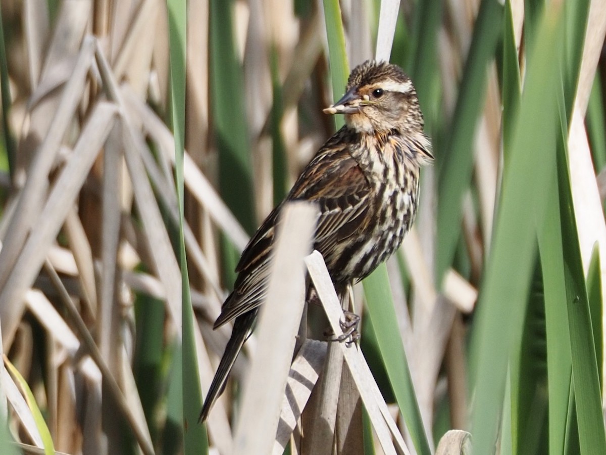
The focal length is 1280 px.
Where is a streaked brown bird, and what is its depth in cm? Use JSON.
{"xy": [343, 199], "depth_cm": 54.7}
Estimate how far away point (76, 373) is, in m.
0.560
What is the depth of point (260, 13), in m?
0.536
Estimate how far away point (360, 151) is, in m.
0.558
